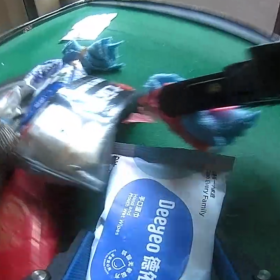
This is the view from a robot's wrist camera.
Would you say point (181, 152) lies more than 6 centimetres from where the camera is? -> yes
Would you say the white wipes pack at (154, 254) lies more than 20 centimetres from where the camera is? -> no
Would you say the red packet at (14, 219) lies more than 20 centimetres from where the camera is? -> no
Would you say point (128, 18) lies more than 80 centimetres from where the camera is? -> no
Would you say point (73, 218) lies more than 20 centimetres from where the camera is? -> no
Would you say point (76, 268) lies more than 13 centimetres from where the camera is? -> no
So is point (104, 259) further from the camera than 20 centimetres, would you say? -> no
